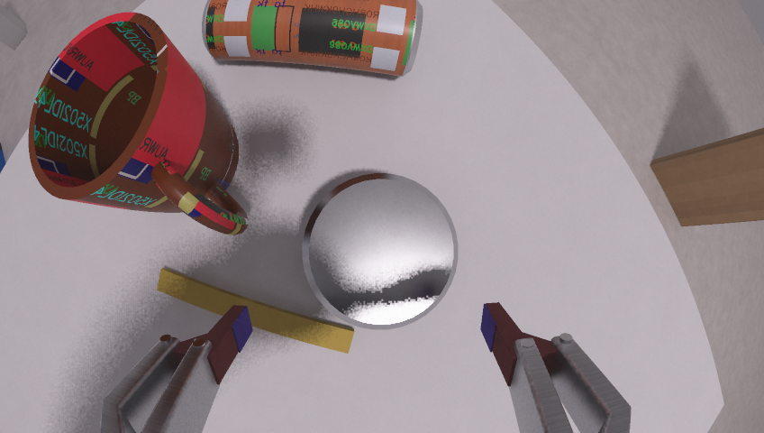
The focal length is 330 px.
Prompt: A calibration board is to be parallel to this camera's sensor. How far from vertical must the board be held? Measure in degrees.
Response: roughly 82 degrees

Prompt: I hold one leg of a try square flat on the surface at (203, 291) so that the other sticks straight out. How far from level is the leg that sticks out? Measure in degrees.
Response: roughly 89 degrees

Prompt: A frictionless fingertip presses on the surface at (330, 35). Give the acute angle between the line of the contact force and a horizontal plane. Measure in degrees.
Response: roughly 42 degrees

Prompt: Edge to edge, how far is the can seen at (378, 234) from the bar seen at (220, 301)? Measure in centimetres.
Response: roughly 0.9 cm

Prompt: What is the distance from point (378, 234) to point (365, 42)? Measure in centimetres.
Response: roughly 10.8 cm

